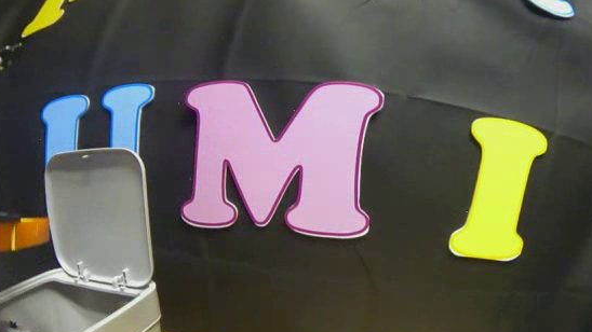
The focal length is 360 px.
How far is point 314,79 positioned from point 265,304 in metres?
0.47

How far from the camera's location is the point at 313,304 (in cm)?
59.3

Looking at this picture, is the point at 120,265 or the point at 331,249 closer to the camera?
the point at 120,265

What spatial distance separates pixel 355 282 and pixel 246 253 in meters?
0.21

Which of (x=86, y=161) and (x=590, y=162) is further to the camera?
(x=590, y=162)

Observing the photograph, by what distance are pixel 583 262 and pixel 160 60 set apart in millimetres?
974

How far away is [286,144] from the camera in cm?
56.3

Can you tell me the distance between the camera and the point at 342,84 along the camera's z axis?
0.56m

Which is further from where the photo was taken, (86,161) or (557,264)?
(557,264)

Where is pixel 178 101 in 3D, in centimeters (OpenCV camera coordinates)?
(-21.2, -14.1, 59.1)

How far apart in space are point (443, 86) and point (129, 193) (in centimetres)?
50.9

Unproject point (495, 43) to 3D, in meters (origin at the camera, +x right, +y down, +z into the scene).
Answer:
(0.351, -0.301, 0.553)

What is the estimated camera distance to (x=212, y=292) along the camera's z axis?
620 millimetres

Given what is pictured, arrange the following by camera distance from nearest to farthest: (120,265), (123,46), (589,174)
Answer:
(120,265) < (589,174) < (123,46)

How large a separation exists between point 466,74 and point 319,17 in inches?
11.22

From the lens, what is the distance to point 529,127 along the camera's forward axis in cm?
52.9

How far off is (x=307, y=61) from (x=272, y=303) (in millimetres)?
501

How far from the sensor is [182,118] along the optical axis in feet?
1.93

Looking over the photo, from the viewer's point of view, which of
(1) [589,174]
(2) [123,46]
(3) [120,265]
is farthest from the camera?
(2) [123,46]

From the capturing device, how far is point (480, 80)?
54.6 cm

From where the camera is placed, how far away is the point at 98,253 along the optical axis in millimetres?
383

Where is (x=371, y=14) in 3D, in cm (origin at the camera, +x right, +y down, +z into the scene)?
(11.5, -33.1, 57.7)

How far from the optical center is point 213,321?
635mm
